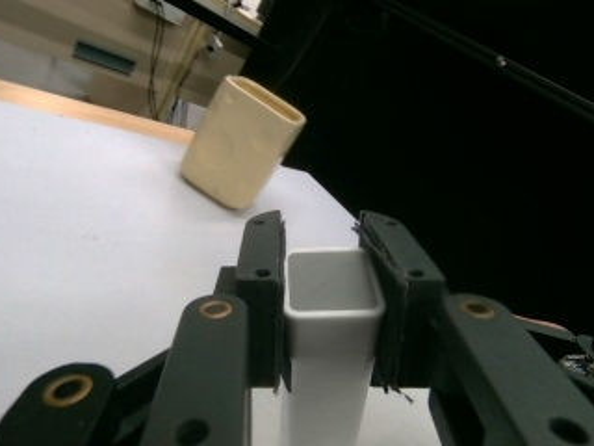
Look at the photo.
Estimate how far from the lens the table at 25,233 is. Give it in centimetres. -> 23.2 cm
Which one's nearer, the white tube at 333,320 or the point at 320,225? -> The white tube at 333,320
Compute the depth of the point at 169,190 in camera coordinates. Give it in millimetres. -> 373 mm
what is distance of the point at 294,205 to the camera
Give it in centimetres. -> 52.5 cm
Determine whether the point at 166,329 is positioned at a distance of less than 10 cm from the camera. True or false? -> False
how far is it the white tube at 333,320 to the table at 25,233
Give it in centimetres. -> 22.5 cm
